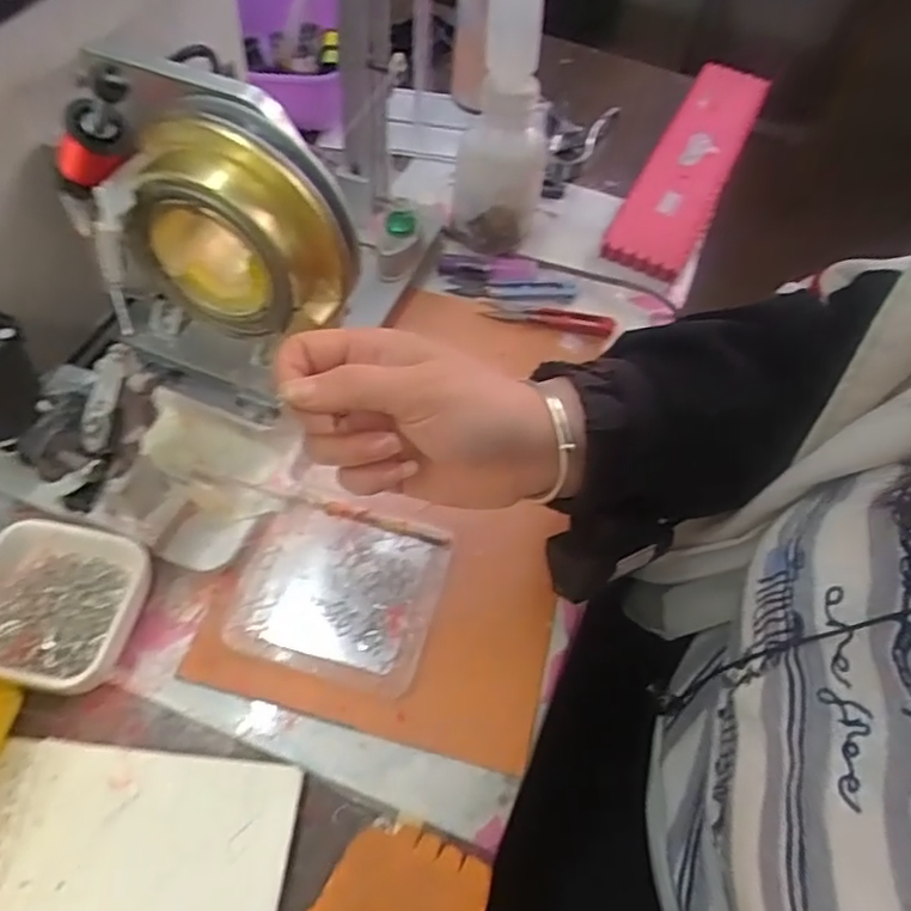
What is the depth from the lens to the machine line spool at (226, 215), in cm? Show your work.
Edges: (240, 106), (240, 335)
Physical span parallel to the image plane: about 11.0 cm
Span in the image = 335 - 106 = 229 px
Focal length: about 710 px
Distance = focal length * physical span / span in the image = 710 * 11.0 / 229 = 34.1 cm
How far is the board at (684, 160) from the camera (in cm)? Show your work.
Edges: (747, 73), (633, 269)
Physical span parallel to the image plane: about 21.6 cm
Span in the image = sqrt((747 - 633)^2 + (269 - 73)^2) = 227 px
Distance = focal length * physical span / span in the image = 710 * 21.6 / 227 = 67.6 cm
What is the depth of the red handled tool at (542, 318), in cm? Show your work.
Edges: (484, 306), (614, 329)
Physical span parallel to the image plane: about 10.2 cm
Span in the image = sqrt((614 - 484)^2 + (329 - 306)^2) = 132 px
Distance = focal length * physical span / span in the image = 710 * 10.2 / 132 = 54.9 cm
